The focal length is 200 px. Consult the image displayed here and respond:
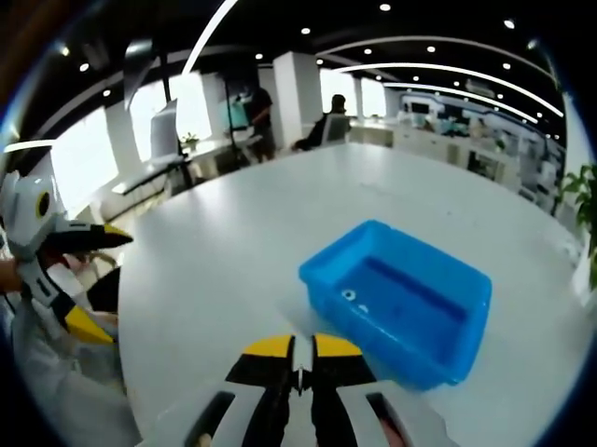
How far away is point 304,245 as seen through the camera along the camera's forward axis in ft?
0.96

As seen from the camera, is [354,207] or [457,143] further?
[457,143]

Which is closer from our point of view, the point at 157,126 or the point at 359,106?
the point at 157,126

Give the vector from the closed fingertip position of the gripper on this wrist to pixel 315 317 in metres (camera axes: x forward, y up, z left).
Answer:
(0.066, -0.021, -0.011)

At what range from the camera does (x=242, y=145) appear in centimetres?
180.3

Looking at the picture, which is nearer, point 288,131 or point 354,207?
point 354,207

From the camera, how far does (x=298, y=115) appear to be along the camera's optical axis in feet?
10.50

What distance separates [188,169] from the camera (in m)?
0.72

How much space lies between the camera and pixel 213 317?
7.75 inches

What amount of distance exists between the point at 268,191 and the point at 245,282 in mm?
301

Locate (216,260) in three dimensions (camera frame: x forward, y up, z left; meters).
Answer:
(0.280, -0.036, 0.128)

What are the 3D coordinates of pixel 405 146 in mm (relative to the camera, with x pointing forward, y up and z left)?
(2096, 1167, -1353)

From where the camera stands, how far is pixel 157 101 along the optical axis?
7.415 feet

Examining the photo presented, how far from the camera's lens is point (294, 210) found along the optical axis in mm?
383

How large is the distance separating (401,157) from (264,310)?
2.668 ft

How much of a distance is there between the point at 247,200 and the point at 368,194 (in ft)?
0.93

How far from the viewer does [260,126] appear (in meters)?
2.00

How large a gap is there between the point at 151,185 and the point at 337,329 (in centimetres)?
414.7

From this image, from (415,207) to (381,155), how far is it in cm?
47.8

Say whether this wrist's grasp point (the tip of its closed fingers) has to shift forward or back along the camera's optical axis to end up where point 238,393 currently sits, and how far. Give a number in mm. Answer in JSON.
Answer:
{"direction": "back", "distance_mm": 77}

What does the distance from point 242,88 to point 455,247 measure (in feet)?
5.87

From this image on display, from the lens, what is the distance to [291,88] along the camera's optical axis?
2.90m

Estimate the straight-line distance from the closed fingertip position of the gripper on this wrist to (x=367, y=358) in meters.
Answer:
0.08

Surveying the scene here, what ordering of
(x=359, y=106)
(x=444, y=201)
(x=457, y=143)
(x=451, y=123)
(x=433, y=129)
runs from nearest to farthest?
(x=444, y=201) < (x=457, y=143) < (x=451, y=123) < (x=433, y=129) < (x=359, y=106)

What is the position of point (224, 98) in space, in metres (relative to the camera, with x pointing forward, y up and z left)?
(1.317, 1.217, 0.670)

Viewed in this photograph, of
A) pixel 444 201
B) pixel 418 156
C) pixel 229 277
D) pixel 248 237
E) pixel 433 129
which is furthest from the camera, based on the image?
pixel 433 129

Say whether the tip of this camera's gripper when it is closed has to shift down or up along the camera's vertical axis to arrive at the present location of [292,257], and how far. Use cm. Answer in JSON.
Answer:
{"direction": "up", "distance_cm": 3.3}
